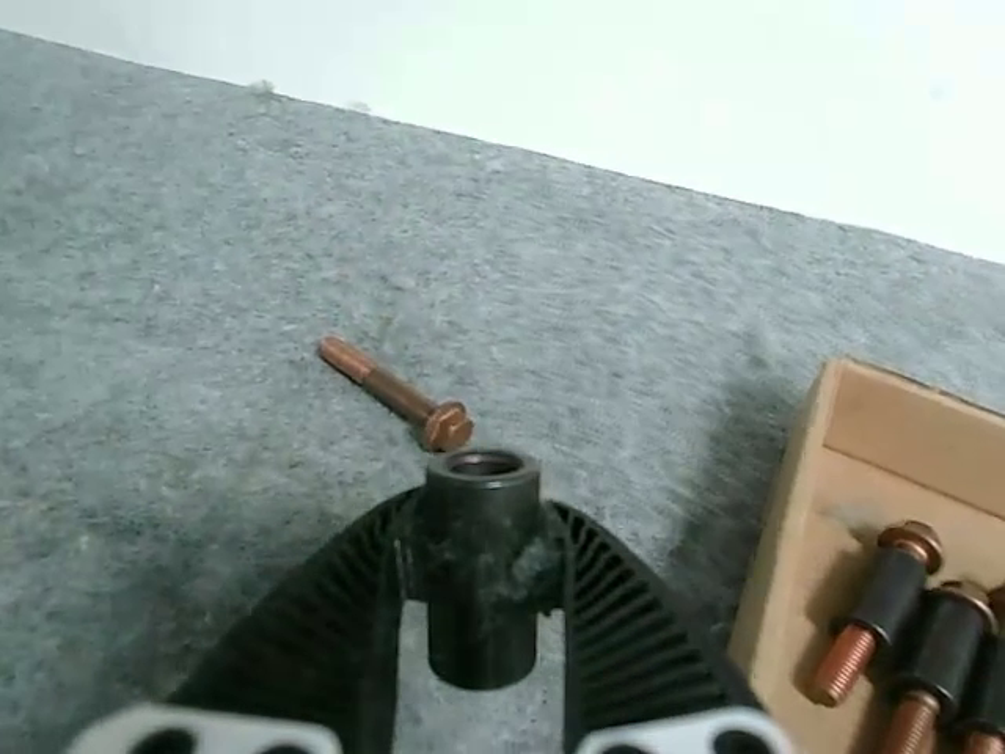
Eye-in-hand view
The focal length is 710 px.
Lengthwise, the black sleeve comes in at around 3.8 cm.
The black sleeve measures 2.5 cm across.
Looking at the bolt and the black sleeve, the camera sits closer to the black sleeve.
